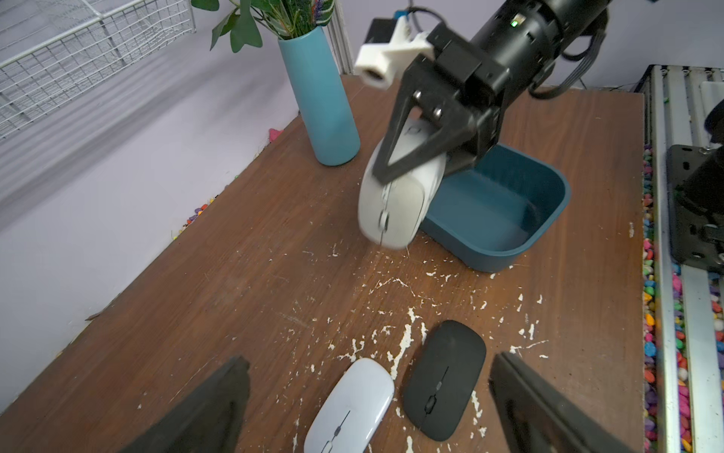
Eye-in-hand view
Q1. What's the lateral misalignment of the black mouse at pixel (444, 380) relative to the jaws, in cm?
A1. For the black mouse at pixel (444, 380): 8.3cm to the right.

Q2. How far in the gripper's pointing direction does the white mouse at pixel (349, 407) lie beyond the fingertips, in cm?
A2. 9.2cm more.

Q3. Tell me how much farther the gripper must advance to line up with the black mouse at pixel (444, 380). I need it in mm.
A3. Close to 102mm.

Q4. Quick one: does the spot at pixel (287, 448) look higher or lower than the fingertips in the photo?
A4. In the photo, the spot at pixel (287, 448) appears lower than the fingertips.

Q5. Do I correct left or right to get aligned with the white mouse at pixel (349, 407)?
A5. From what I can see, left.

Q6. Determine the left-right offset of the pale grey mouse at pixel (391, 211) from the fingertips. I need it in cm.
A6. 2.1cm to the right, more or less.

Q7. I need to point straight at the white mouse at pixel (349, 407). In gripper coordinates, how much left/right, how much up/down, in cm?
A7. In gripper coordinates, pointing the fingers straight at the white mouse at pixel (349, 407) calls for a shift of 1.6cm to the left and 19.1cm down.

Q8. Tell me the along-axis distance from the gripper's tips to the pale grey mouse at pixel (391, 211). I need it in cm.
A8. Around 11.9cm forward.

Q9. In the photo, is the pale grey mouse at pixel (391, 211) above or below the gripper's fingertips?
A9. The pale grey mouse at pixel (391, 211) appears above the gripper's fingertips in the photo.

